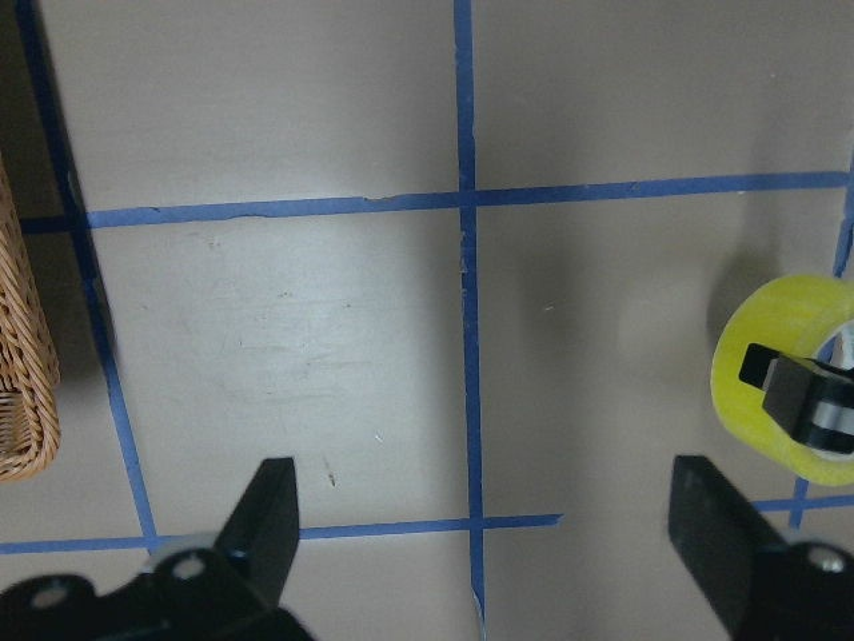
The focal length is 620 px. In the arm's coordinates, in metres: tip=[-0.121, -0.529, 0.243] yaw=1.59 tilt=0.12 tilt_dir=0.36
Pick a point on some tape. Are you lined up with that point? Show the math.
Tape: pixel (795, 313)
Where the gripper would land: (448, 258)
Offset right in the image ≈ 0.185 m
Offset up in the image ≈ -0.020 m
Image right, in the arm's axes = (cos(yaw), sin(yaw)) = (cos(1.59), sin(1.59)) = (-0.019, 1.000)
Image up, in the arm's axes = (-sin(yaw), cos(yaw)) = (-1.000, -0.019)
Move = offset right · image right + offset up · image up = 0.185 · (-0.019, 1.000) + (-0.020) · (-1.000, -0.019) = (0.016, 0.185) m
Goal = tip + move = (-0.121, -0.529) + (0.016, 0.185) = (-0.105, -0.344) m
Length of the move = √(0.016² + 0.185²) = 0.186 m
Lined up (within 0.02 m)? 0.186 ≥ 0.02, so no
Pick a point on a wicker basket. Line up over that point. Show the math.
Wicker basket: pixel (28, 354)
Where the gripper would land: (448, 258)
Offset right in the image ≈ -0.227 m
Offset up in the image ≈ -0.032 m
Image right, in the arm's axes = (cos(yaw), sin(yaw)) = (cos(1.59), sin(1.59)) = (-0.019, 1.000)
Image up, in the arm's axes = (-sin(yaw), cos(yaw)) = (-1.000, -0.019)
Move = offset right · image right + offset up · image up = -0.227 · (-0.019, 1.000) + (-0.032) · (-1.000, -0.019) = (0.036, -0.226) m
Goal = tip + move = (-0.121, -0.529) + (0.036, -0.226) = (-0.085, -0.755) m
Length of the move = √(0.036² + (-0.226)²) = 0.229 m
Lined up already (within 0.02 m)? 0.229 ≥ 0.02, so no
